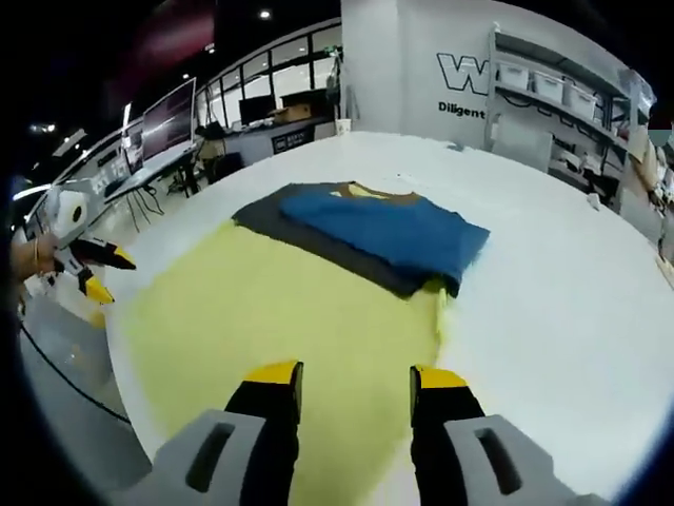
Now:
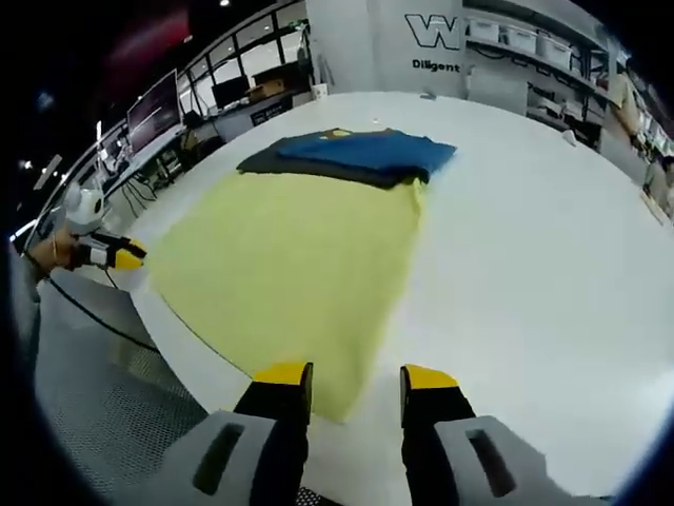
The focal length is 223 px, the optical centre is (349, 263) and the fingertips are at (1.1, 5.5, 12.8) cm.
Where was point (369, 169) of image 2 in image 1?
[383, 261]
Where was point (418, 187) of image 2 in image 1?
[444, 300]
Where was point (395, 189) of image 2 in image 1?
[414, 297]
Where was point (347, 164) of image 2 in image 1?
[357, 248]
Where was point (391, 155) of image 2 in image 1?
[413, 243]
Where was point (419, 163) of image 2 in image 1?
[447, 266]
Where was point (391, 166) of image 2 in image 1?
[411, 262]
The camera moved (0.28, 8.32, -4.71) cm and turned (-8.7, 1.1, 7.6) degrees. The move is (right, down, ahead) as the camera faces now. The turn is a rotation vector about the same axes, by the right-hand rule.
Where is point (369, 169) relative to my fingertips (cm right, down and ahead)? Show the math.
Same point in image 1: (383, 261)
Lens distortion: too large to triangulate
Depth by eye: about 27.7 cm
Right of the camera: about 2.6 cm
Down from the camera: about -12.6 cm
Offset = (right, down, depth) - fingertips = (2.6, -12.6, 27.7) - (1.1, 5.5, 12.8) = (1.5, -18.1, 14.9) cm
Between the fingers? no
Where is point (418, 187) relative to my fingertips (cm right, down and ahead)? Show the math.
Same point in image 1: (444, 300)
Lens distortion: too large to triangulate
Depth by eye: about 23.8 cm
Right of the camera: about 8.0 cm
Down from the camera: about -8.9 cm
Offset = (right, down, depth) - fingertips = (8.0, -8.9, 23.8) - (1.1, 5.5, 12.8) = (6.9, -14.4, 11.0) cm
Between the fingers? no
